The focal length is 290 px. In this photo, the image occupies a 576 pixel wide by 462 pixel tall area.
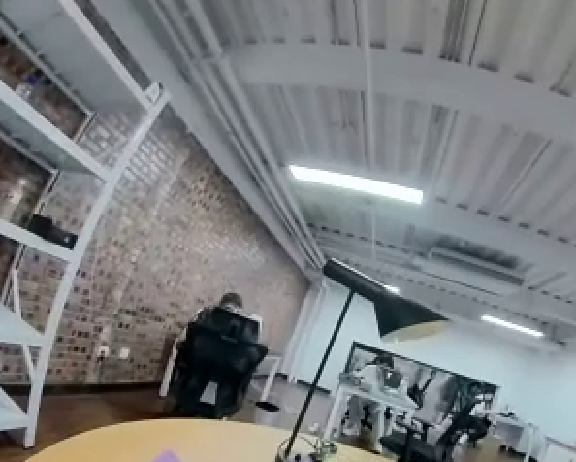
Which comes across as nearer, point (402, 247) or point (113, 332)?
point (113, 332)

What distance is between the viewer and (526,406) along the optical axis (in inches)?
154.54

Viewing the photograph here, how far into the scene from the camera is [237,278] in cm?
422.1

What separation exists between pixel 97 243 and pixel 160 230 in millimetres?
655

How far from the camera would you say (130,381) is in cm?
256.3

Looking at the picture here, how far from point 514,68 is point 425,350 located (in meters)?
4.985

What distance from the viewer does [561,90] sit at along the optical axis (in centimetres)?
147.0

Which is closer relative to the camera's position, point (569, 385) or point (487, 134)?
point (487, 134)

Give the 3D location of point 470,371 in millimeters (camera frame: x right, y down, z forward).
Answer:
(3461, 2579, 4510)

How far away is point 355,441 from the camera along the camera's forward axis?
3.063 meters

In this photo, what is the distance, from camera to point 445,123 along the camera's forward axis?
7.634 ft

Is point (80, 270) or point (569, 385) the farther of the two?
point (569, 385)

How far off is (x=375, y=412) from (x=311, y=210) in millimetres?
3345

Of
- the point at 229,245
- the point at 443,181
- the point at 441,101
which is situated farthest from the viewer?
the point at 229,245

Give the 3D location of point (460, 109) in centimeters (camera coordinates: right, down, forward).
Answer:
(107.3, -85.6, 176.3)

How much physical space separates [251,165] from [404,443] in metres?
3.231

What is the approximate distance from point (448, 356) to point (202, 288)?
181.32 inches

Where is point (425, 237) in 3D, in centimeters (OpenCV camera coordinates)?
(208.4, 3.5, 427.7)

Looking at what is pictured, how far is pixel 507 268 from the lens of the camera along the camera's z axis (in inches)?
144.39

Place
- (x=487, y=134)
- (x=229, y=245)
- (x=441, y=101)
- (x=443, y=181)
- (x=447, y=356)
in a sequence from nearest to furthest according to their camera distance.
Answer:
1. (x=441, y=101)
2. (x=487, y=134)
3. (x=443, y=181)
4. (x=229, y=245)
5. (x=447, y=356)

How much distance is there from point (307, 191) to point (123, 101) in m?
2.792

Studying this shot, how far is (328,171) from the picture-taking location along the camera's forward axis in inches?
104.93

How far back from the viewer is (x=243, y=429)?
2.215ft
